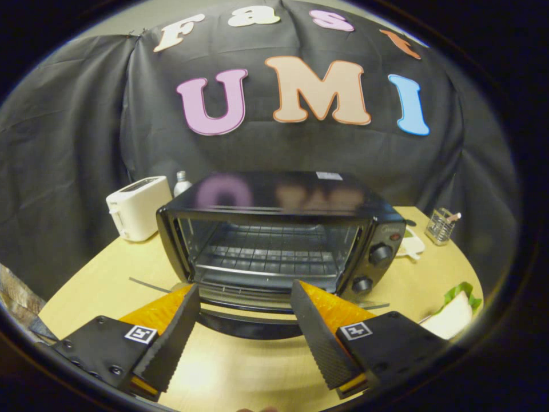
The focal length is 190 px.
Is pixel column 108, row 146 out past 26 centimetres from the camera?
yep
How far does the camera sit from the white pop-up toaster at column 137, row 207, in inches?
About 15.5 inches from the camera.
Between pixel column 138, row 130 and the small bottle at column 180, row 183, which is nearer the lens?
The small bottle at column 180, row 183 is in front.
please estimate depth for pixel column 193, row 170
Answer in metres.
I'd say 0.716 metres.
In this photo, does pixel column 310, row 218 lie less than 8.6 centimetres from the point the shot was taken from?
nope
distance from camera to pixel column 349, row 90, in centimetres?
Looks like 50.8 centimetres.
